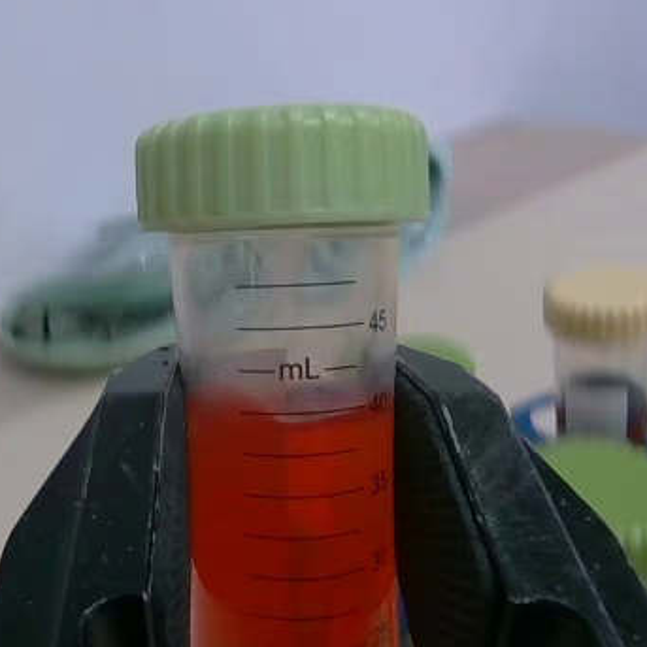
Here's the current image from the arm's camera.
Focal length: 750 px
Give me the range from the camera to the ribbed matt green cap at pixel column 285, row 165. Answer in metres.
about 0.073 m
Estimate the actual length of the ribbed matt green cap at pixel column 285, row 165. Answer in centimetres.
about 3.1 cm
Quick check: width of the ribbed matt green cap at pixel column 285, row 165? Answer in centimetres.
about 1.2 cm
